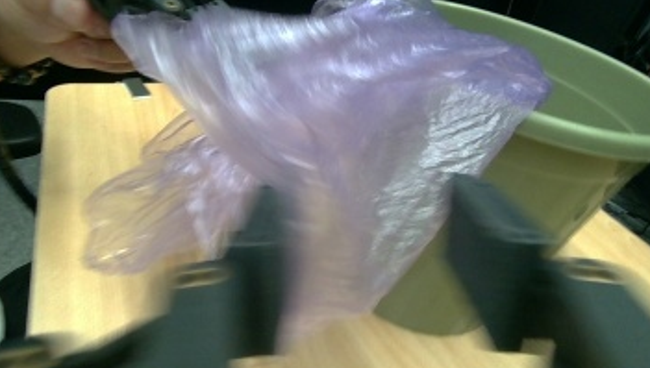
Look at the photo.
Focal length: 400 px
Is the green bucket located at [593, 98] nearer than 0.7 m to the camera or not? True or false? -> True
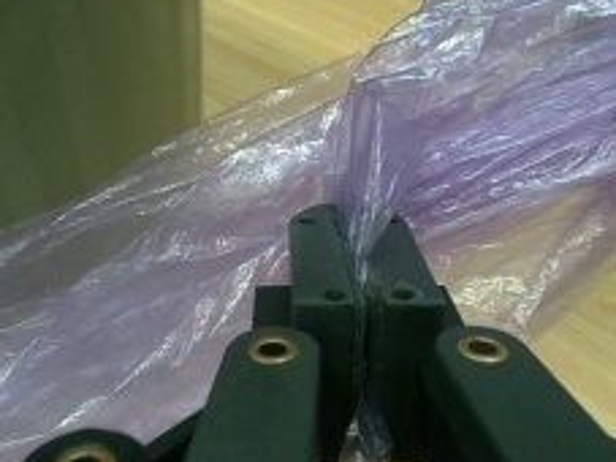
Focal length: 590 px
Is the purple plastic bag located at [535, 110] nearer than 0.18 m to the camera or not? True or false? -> True
